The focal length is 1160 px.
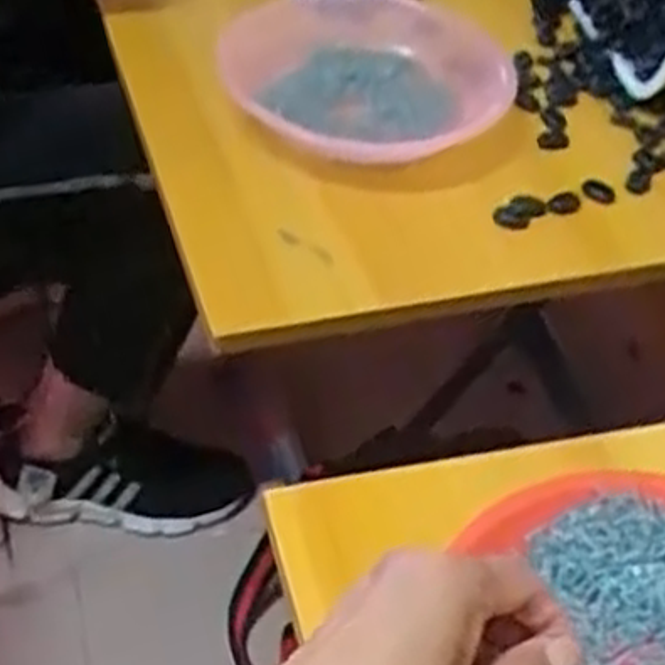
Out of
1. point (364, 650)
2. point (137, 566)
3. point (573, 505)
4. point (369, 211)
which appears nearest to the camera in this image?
point (364, 650)

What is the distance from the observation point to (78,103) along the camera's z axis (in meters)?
0.83

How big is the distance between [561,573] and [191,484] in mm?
655

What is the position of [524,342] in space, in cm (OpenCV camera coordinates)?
(21.7, 1.1, 131.4)

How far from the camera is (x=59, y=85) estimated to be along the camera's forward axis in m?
0.81

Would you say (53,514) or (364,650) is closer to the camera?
(364,650)

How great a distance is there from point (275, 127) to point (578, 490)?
28.8cm

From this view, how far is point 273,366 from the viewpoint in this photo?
1065 mm

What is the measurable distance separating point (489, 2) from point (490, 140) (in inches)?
7.57

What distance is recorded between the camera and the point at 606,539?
50.7 cm

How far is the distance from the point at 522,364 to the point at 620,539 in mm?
838

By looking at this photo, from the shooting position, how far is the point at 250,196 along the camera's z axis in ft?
2.30

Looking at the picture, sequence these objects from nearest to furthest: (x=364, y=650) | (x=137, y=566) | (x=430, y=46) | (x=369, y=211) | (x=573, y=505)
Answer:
1. (x=364, y=650)
2. (x=573, y=505)
3. (x=369, y=211)
4. (x=430, y=46)
5. (x=137, y=566)

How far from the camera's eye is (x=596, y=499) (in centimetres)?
51.5

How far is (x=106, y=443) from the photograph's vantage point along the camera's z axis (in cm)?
105.8

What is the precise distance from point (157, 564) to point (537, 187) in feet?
1.79

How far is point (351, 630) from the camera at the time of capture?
0.38 meters

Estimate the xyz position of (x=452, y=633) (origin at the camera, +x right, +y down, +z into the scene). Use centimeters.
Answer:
(3.8, 9.6, 37.7)

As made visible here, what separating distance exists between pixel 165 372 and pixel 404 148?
1.434 feet

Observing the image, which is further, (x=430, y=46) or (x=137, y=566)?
(x=137, y=566)

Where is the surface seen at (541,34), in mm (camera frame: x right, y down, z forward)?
(157, -224, 861)

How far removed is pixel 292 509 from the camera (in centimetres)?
54.9

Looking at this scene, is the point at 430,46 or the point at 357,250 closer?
the point at 357,250
